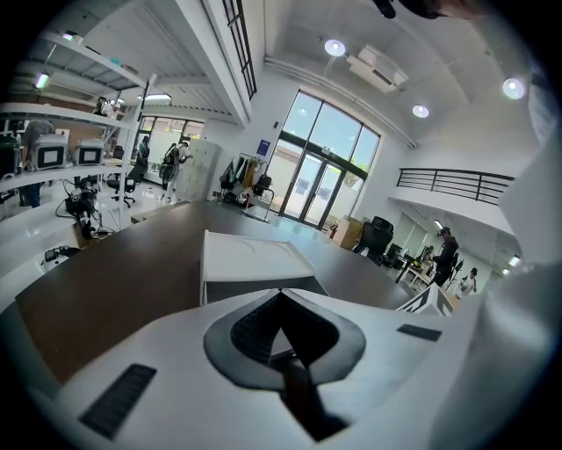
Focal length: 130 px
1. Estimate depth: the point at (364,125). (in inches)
152.9 inches
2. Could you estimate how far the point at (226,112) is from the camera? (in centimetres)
320.0 centimetres
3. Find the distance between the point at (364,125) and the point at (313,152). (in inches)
98.2 inches
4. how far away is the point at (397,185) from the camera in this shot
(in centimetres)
426.5 centimetres
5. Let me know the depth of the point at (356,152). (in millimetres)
4205 millimetres
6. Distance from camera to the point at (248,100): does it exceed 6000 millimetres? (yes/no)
no
